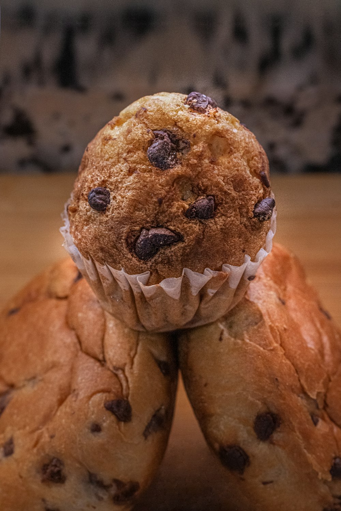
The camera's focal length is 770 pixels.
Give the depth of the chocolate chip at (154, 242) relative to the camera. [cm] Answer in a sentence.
The range from the camera to the chocolate chip at (154, 242) is 21.8 cm.

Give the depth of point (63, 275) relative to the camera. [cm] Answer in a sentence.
The range from the camera to point (63, 275) is 29.6 cm.

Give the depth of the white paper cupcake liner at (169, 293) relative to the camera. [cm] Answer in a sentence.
The range from the camera to the white paper cupcake liner at (169, 293) is 22.7 cm.

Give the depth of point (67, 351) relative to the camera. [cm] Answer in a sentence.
The range from the camera to point (67, 351) is 25.9 cm.

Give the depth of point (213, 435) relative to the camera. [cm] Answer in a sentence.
The range from the camera to point (213, 435) is 24.7 cm.

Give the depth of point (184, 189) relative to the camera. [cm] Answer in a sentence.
The range from the camera to point (184, 189) is 22.1 cm.

